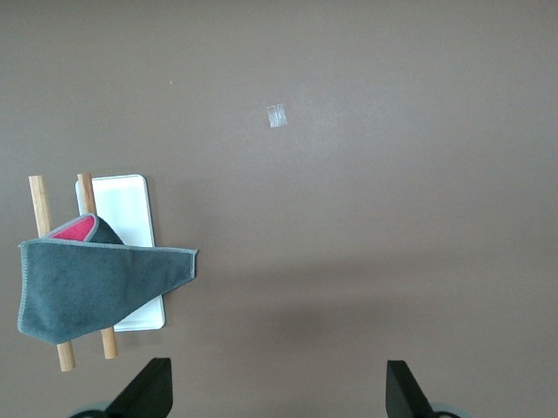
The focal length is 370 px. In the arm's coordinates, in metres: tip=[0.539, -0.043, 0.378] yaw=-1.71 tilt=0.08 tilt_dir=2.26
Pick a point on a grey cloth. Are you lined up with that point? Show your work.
Grey cloth: pixel (82, 286)
Going straight down, the gripper lands at: (311, 231)
Offset right in the picture ≈ -0.278 m
Offset up in the picture ≈ -0.043 m
Picture right, in the arm's axes = (cos(yaw), sin(yaw)) = (cos(-1.71), sin(-1.71)) = (-0.139, -0.990)
Picture up, in the arm's axes = (-sin(yaw), cos(yaw)) = (0.990, -0.139)
Move = offset right · picture right + offset up · picture up = -0.278 · (-0.139, -0.990) + (-0.043) · (0.990, -0.139) = (-0.004, 0.281) m
Target = tip + move = (0.539, -0.043) + (-0.004, 0.281) = (0.535, 0.238) m
Distance to move = √((-0.004)² + 0.281²) = 0.281 m
Lined up (within 0.02 m)? 0.281 ≥ 0.02, so no
